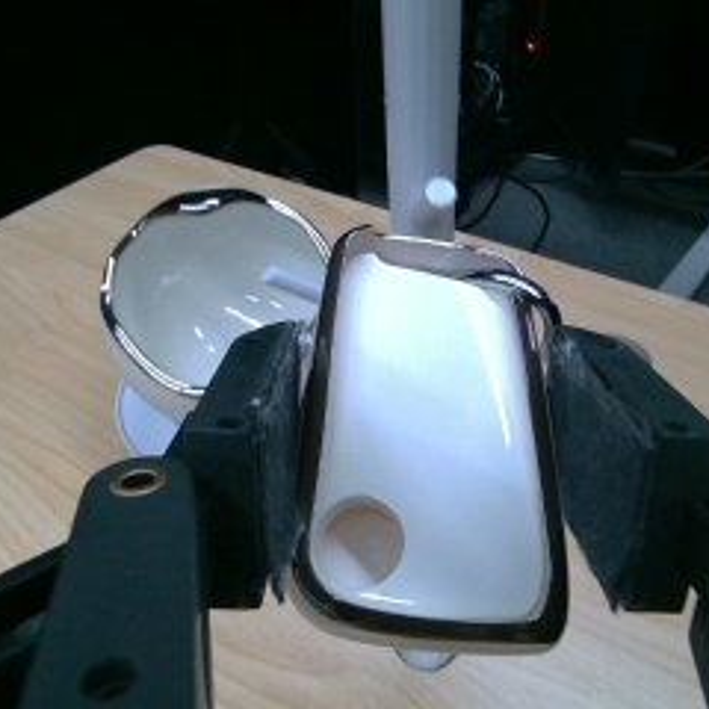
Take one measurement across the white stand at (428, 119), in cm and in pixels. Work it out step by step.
True size ≈ 1.9 cm
Edge pixels: (385, 119), (456, 119)
Apparent size = 456 − 385 = 71 px
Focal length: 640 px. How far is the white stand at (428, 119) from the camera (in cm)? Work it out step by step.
Distance from the camera = focal length × true size / apparent size = 640 × 1.9 / 71 = 17.1 cm
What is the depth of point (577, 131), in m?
1.70
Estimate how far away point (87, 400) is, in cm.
41.8
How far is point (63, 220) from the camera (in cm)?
60.2
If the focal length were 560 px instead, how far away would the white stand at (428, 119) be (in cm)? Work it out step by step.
Distance from the camera = focal length × true size / apparent size = 560 × 1.9 / 71 = 15.0 cm
